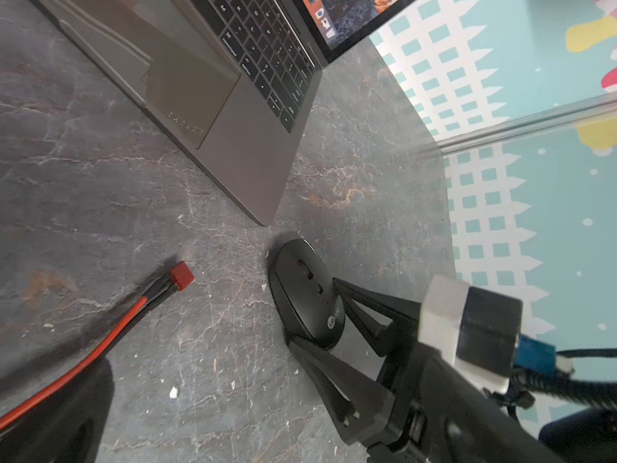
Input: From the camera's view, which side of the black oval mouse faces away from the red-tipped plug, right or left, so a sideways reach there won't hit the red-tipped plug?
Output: right
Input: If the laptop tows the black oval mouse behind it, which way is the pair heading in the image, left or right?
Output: left
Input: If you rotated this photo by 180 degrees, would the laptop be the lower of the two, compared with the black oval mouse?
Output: yes
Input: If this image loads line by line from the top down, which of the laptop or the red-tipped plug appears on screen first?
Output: the laptop
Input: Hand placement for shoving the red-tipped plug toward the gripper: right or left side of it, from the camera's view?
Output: left
